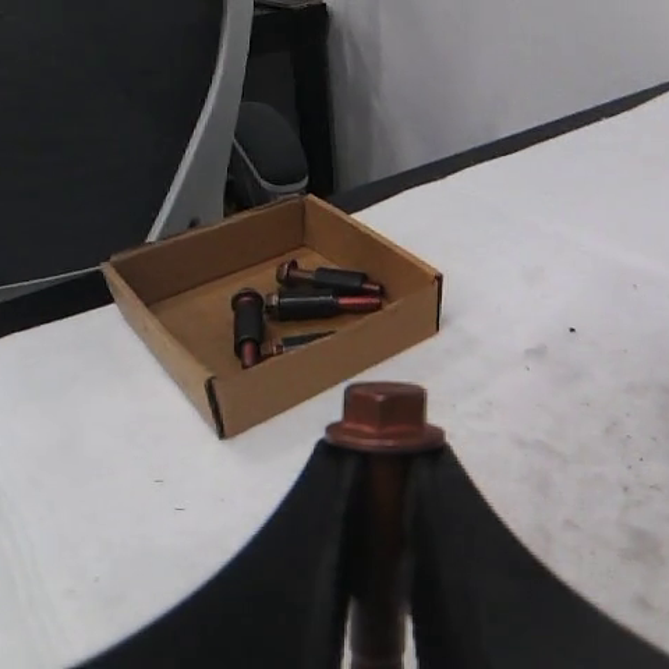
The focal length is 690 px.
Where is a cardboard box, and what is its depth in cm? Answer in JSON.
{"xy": [172, 286], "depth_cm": 47.1}
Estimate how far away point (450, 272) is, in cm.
49.0
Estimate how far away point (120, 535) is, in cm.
32.0
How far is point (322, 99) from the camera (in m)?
1.46
